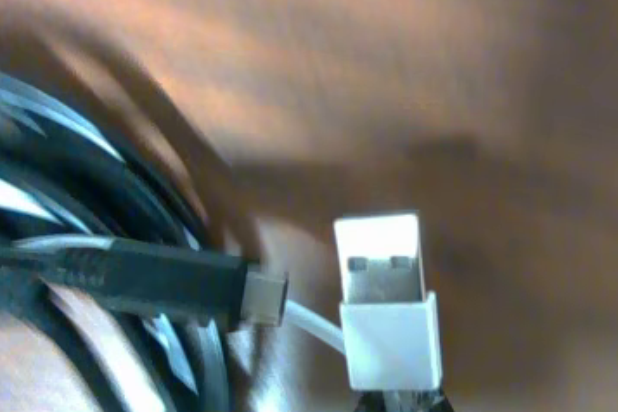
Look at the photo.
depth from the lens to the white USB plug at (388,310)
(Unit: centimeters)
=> About 8.4 cm
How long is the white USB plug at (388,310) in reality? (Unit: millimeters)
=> About 27 mm
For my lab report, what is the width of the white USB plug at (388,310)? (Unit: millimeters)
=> About 14 mm
